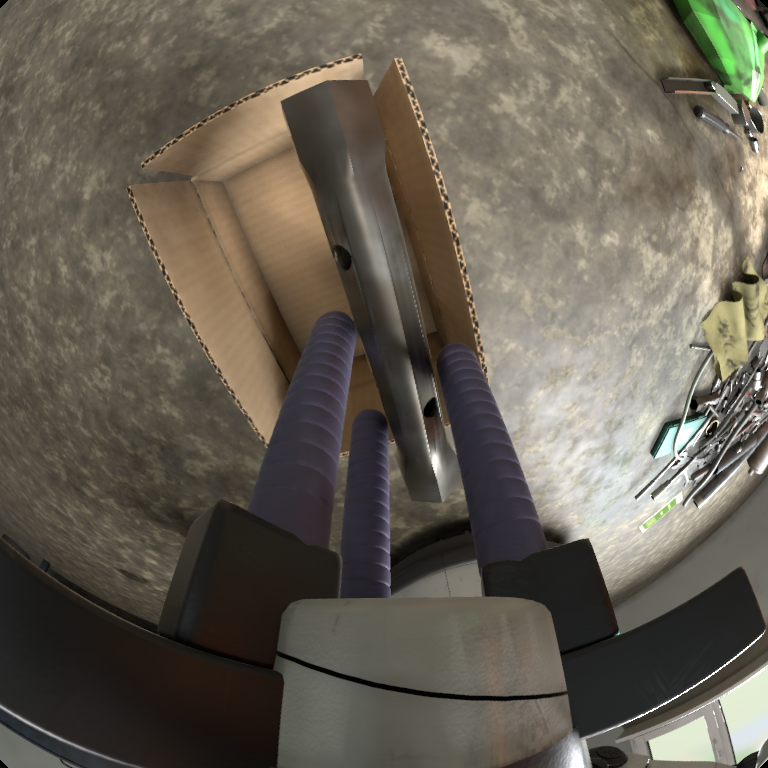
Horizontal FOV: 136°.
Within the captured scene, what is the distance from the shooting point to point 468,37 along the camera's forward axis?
155 millimetres

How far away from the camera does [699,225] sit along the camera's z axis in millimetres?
239

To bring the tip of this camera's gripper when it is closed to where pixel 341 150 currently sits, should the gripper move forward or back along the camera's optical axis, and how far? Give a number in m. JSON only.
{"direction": "back", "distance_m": 0.071}

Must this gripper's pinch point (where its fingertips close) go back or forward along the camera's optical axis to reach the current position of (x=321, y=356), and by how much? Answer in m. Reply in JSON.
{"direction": "back", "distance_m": 0.049}

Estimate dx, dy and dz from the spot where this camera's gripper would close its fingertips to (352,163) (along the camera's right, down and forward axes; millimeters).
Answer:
(-10, -51, -68)

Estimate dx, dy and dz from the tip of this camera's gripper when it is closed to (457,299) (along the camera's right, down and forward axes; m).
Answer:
(0.040, -0.040, 0.035)

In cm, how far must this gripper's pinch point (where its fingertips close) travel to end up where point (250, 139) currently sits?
16.5

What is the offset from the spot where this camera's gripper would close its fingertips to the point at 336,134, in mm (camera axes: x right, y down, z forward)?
(-14, -57, -74)

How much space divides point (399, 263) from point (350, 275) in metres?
0.015

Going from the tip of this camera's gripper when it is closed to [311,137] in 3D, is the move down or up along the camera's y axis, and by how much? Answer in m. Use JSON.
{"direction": "up", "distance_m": 0.059}

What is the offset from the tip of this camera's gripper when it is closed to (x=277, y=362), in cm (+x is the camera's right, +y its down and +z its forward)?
(-8.6, -0.9, 10.8)

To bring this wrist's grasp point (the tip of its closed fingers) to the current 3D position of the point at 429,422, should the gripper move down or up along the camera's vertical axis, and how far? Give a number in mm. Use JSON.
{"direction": "down", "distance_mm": 23}

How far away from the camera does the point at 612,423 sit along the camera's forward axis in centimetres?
40.1

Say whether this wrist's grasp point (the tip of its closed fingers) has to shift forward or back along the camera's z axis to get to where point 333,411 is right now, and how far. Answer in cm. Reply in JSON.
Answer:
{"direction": "back", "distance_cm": 6.4}

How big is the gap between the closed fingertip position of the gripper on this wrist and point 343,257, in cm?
5.4

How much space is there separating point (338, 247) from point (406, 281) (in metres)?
0.025

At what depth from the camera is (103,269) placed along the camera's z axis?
0.774 feet

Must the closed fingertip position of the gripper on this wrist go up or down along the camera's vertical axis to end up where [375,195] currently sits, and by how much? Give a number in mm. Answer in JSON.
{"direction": "up", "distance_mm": 45}

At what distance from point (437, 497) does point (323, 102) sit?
16.3 cm

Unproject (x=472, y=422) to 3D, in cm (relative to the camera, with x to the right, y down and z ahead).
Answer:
(2.5, 1.1, 9.0)
